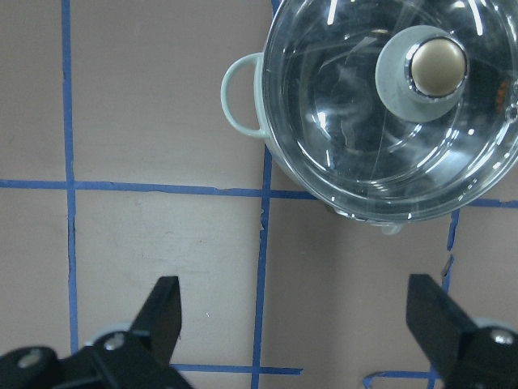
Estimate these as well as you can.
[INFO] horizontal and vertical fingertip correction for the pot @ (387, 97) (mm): right by 77, up by 82
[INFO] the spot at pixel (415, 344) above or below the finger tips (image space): below
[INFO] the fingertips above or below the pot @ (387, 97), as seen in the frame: below
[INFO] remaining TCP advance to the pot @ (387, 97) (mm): 147
